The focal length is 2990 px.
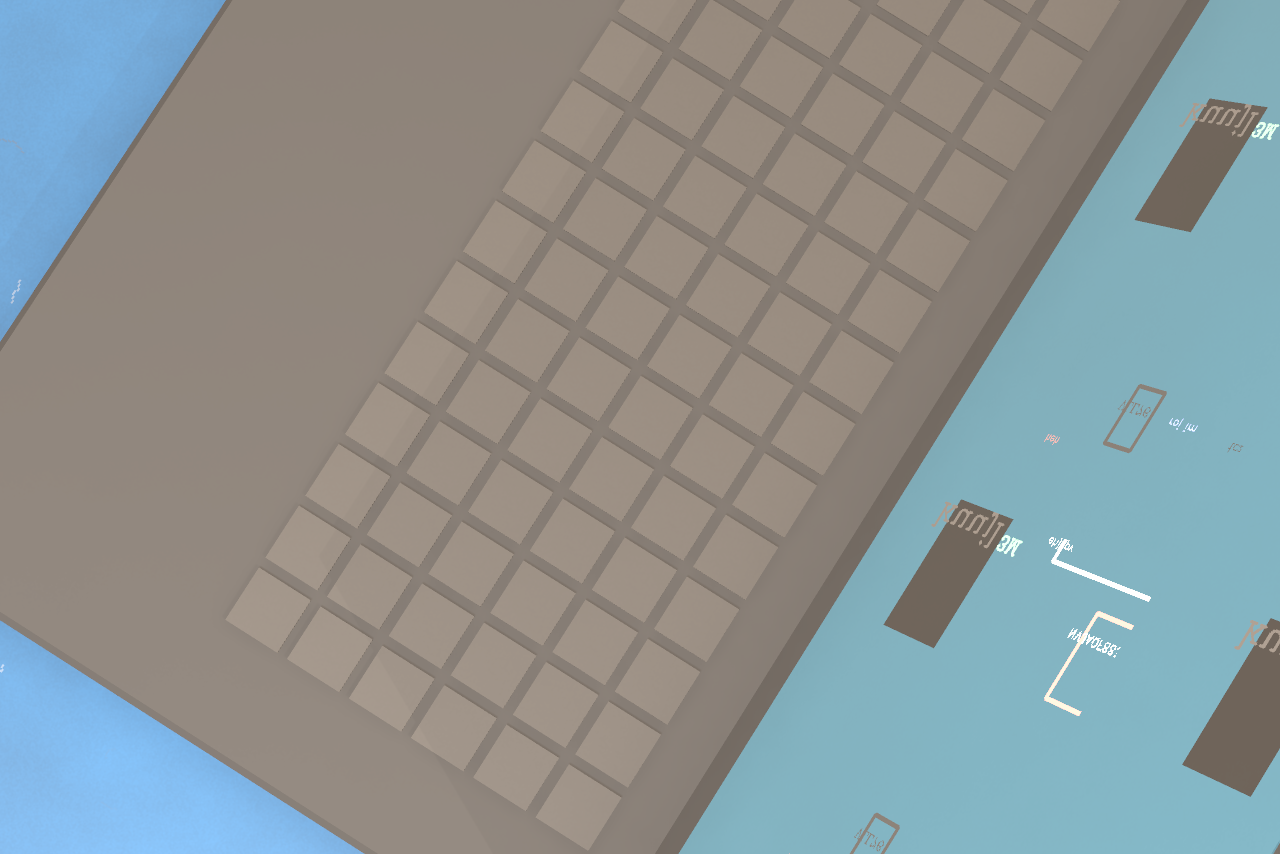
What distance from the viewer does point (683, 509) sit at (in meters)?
0.78

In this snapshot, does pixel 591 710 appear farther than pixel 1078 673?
Yes

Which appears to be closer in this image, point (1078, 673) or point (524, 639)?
point (1078, 673)

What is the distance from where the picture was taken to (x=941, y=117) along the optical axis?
0.79m

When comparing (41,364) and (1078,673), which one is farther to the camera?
(41,364)

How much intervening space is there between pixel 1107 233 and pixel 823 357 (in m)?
0.08

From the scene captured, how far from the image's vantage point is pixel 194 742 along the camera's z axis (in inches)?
30.35

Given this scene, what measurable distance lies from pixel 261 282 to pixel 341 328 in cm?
2.4

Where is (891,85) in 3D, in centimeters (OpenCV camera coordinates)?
(6.6, -9.0, 78.8)

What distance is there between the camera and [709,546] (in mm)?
774

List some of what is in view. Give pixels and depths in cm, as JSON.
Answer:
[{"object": "laptop", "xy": [683, 424], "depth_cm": 77.9}]

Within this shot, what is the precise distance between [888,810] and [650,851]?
8.5cm

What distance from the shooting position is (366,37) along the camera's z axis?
2.595 feet

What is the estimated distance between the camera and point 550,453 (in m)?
0.78

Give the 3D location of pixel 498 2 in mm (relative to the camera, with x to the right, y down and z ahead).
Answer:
(-37, -112, 792)

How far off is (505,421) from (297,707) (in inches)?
3.59

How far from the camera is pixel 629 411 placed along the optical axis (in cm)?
77.8

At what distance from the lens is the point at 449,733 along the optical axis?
2.521 ft
